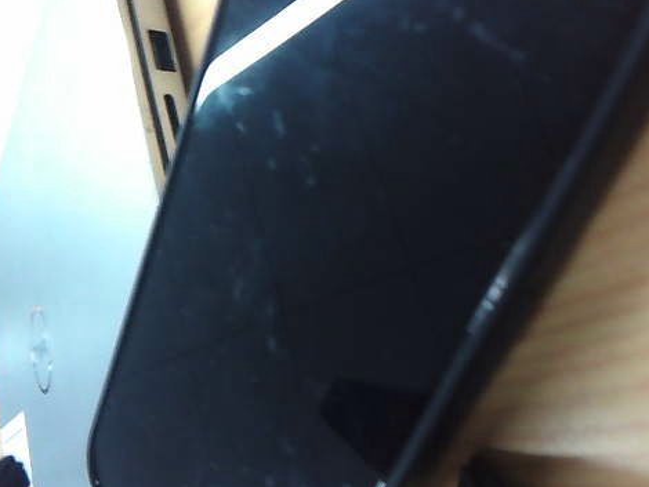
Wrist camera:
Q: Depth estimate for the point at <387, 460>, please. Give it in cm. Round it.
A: 9 cm
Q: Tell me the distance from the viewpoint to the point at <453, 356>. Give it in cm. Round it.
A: 8 cm
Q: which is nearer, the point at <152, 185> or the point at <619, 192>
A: the point at <619, 192>
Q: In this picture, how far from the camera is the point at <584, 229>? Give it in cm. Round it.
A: 8 cm
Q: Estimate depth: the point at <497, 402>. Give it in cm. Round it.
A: 9 cm
